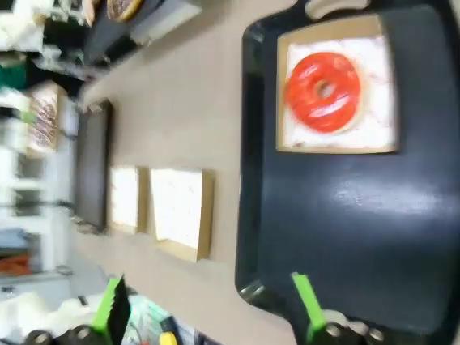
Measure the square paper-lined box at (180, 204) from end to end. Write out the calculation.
Real span ≈ 14.4 cm
Endpoints: (179, 256), (182, 170)
Apparent span = √((182 - 179)² + (256 - 170)²) = 86 px
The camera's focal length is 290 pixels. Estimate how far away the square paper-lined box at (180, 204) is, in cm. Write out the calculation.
Depth = focal length · real span / apparent span = 290 · 14.4 / 86 = 48.6 cm
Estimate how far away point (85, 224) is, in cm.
89.1
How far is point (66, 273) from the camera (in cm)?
385.5
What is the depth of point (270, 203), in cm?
36.7
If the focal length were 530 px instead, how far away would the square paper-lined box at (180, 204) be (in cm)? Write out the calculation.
Depth = focal length · real span / apparent span = 530 · 14.4 / 86 = 88.7 cm
